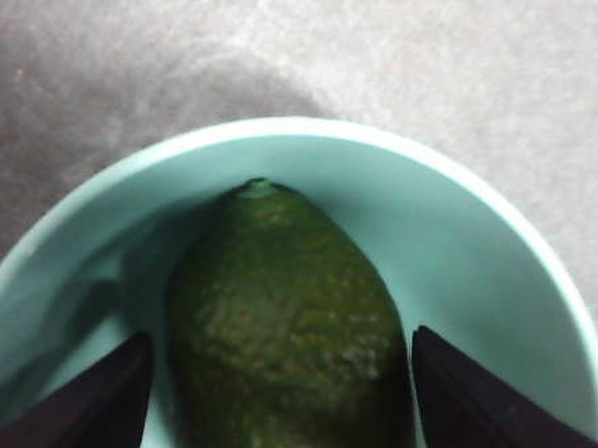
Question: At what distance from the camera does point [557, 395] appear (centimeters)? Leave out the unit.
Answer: 13

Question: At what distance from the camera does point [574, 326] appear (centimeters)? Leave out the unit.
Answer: 12

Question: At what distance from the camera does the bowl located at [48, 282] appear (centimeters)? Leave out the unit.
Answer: 11

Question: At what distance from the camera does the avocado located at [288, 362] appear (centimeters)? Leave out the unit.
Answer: 10

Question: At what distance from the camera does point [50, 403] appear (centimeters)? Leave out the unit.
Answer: 9

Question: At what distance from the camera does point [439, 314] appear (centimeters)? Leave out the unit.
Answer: 15

